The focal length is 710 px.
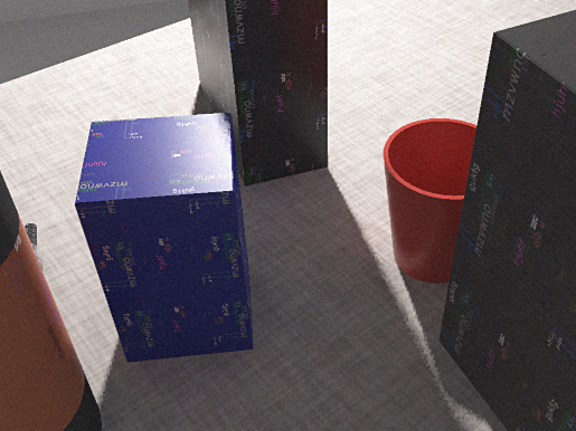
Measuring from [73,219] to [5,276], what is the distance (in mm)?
238

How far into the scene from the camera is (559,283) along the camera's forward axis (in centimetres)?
29.4

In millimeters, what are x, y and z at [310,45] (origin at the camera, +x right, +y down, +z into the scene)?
(15, -113, 471)

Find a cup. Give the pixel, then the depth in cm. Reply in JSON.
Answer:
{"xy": [424, 213], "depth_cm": 40.9}

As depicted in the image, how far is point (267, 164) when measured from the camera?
528 millimetres

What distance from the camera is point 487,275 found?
1.141 feet

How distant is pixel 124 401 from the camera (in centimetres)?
40.8

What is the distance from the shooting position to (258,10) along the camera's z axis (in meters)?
0.44

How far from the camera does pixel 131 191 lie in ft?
1.13

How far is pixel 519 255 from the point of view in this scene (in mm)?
315

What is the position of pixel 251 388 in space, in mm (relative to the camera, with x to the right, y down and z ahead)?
(-21, 99, 410)

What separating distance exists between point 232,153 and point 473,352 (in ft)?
0.56

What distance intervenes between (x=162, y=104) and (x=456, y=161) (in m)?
0.28

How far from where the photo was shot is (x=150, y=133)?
0.38 metres

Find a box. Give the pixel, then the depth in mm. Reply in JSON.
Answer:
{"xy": [168, 233], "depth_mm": 357}
